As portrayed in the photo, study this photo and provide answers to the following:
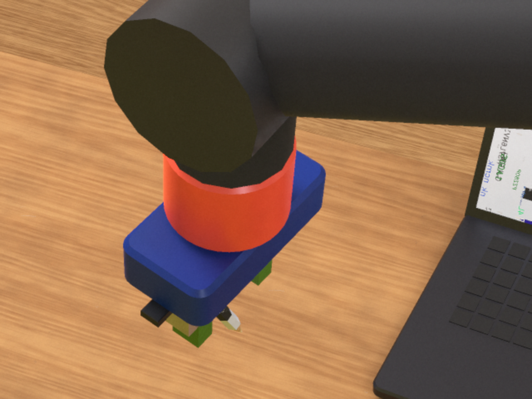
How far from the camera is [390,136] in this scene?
2.581m

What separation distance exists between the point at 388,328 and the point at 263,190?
0.520 m

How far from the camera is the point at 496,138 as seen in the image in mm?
1285

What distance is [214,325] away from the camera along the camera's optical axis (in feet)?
4.083

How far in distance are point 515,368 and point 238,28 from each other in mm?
618

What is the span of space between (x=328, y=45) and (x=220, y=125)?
0.070 metres

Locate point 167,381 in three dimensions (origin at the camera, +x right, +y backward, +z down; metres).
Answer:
(-0.082, -1.202, 0.152)

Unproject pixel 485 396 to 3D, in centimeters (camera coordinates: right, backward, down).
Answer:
(17.7, -116.6, 15.9)

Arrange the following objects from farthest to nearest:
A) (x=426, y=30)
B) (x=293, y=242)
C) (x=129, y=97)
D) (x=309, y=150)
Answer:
(x=309, y=150) > (x=293, y=242) > (x=129, y=97) > (x=426, y=30)

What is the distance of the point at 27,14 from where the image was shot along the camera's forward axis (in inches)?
113.25

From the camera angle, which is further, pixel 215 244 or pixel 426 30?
pixel 215 244

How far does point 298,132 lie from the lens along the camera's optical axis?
1420 mm

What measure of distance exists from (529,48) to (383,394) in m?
0.643

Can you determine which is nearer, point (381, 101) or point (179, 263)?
point (381, 101)

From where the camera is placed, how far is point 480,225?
1.304m

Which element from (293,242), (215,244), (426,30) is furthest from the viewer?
(293,242)

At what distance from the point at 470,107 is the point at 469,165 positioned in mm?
1939

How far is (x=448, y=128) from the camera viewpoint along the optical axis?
8.504 ft

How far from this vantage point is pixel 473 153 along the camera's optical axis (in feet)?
8.342

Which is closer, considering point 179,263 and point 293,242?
point 179,263

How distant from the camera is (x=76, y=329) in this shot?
1.246 meters

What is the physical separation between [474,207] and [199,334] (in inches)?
20.87

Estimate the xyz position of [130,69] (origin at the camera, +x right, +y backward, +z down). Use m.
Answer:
(-0.064, -0.678, -0.061)
